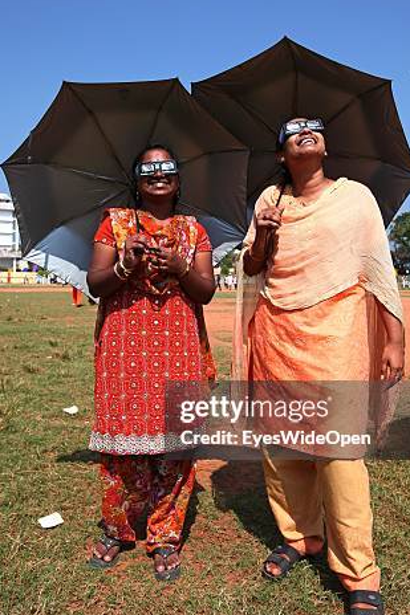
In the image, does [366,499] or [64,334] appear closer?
[366,499]

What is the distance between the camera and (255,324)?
3121 mm

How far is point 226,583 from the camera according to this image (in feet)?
9.89

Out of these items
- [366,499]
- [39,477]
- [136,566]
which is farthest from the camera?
[39,477]

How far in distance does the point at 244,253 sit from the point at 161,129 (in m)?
0.93

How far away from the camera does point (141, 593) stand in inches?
115

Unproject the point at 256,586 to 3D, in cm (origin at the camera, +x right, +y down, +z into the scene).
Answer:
(24, 131, 296)

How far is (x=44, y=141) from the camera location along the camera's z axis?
347cm

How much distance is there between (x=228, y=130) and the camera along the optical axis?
12.4ft

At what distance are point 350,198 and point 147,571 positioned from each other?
6.80 feet

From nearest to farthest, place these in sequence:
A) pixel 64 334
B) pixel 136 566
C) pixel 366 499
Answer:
pixel 366 499, pixel 136 566, pixel 64 334

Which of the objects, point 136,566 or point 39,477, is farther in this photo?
point 39,477

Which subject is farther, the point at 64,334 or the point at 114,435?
the point at 64,334

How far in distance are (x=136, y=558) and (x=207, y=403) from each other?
88cm

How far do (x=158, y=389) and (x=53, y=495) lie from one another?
5.06 ft

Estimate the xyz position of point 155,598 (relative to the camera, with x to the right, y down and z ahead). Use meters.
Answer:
(-0.22, 1.32, 2.87)

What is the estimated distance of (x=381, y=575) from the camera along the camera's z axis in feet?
9.92

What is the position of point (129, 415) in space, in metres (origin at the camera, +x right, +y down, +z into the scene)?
(-0.37, 0.53, 3.06)

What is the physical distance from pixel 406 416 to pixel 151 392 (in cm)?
411

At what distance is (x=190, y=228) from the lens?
309 cm

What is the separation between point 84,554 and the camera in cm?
330

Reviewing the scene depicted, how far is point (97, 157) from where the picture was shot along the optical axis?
356 cm

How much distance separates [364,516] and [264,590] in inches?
24.6
